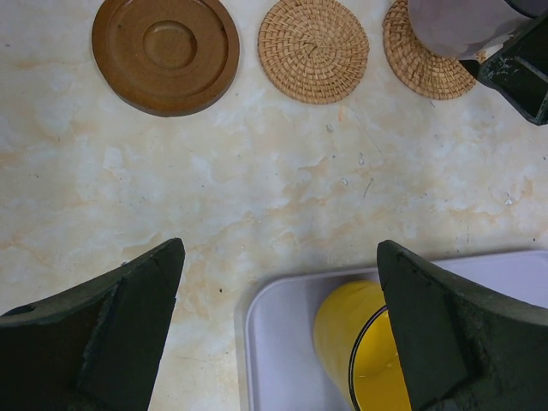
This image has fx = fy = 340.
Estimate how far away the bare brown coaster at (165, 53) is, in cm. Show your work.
Real size ≈ 10.6 cm
Edge pixels: (95, 58), (238, 58)
Size in pixels = 238 − 95 = 143 px
Distance from the camera = focal length × real size / size in pixels = 340 × 10.6 / 143 = 25.2 cm
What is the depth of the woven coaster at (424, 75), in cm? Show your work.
Real size ≈ 9.7 cm
Edge pixels: (384, 19), (454, 98)
Size in pixels = √((454 − 384)² + (98 − 19)²) = 106 px
Distance from the camera = focal length × real size / size in pixels = 340 × 9.7 / 106 = 31.1 cm
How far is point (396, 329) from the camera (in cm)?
12.6
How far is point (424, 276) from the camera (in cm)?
10.1
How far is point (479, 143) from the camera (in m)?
0.314
